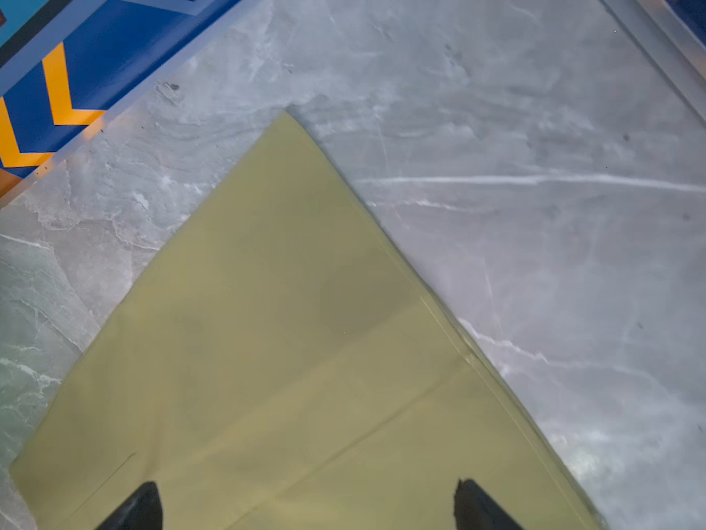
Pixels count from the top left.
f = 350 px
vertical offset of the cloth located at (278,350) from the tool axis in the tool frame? The up/down offset of the cloth located at (278,350) from the tool axis, in the tool frame, is 7.0 cm down.
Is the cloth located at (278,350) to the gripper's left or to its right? In this image, the cloth located at (278,350) sits on the gripper's left.
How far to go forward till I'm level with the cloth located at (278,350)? Moving straight along its axis, the tool tip reaches the level of the cloth located at (278,350) after 16.9 cm.
